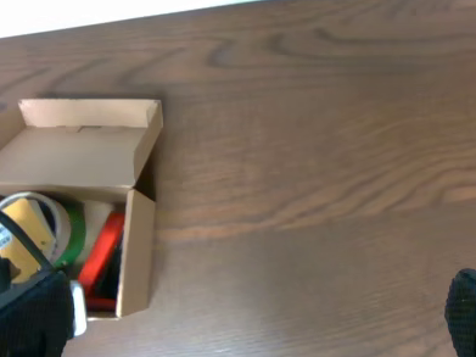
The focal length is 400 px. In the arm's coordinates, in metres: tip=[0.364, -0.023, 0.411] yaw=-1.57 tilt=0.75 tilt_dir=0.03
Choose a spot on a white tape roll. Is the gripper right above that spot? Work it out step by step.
White tape roll: at (61, 230)
Where the gripper would land: (266, 289)
Offset right in the image ≈ -0.233 m
Offset up in the image ≈ 0.060 m
Image right, in the arm's axes = (cos(yaw), sin(yaw)) = (cos(-1.57), sin(-1.57)) = (0.001, -1.000)
Image up, in the arm's axes = (-sin(yaw), cos(yaw)) = (1.000, 0.001)
Move = offset right * image right + offset up * image up = -0.233 * (0.001, -1.000) + 0.060 * (1.000, 0.001) = (0.060, 0.233) m
Goal = tip + move = (0.364, -0.023) + (0.060, 0.233) = (0.424, 0.210) m
Distance to move = sqrt(0.060^2 + 0.233^2) = 0.241 m
Lined up (within 0.02 m)? 0.241 >= 0.02, so no
